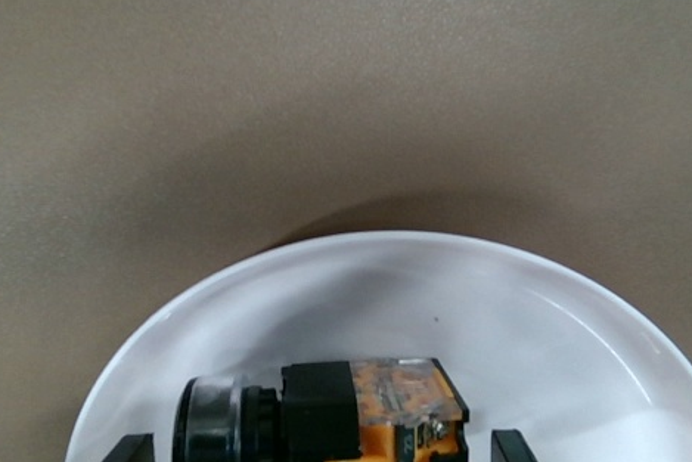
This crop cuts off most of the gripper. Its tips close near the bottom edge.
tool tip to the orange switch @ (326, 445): 0.03 meters
